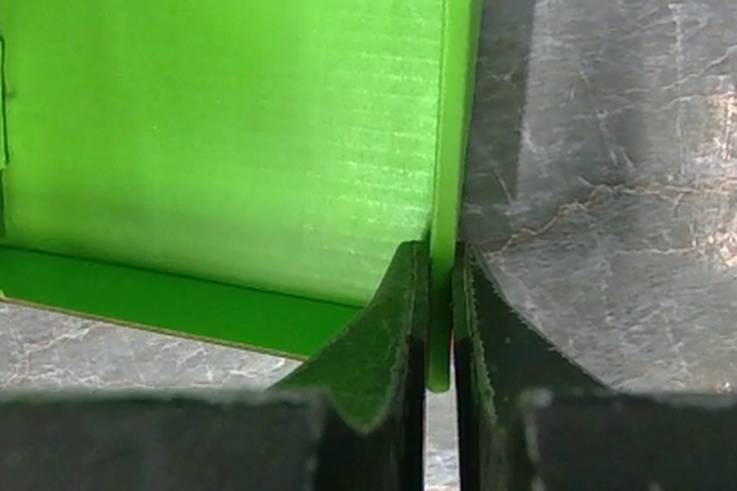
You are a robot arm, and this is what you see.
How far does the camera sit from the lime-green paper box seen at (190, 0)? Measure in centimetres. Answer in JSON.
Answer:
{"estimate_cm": 15.6}
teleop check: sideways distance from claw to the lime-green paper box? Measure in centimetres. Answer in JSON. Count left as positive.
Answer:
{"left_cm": 5.5}
